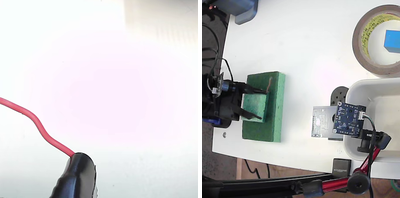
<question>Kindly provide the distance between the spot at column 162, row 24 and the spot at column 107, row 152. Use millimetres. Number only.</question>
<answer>141</answer>
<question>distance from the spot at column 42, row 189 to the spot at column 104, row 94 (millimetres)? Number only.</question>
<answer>95</answer>
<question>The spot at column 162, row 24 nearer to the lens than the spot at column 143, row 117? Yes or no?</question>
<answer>no</answer>
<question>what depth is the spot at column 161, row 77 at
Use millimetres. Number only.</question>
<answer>264</answer>
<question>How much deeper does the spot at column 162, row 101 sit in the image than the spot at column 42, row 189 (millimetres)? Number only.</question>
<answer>35</answer>
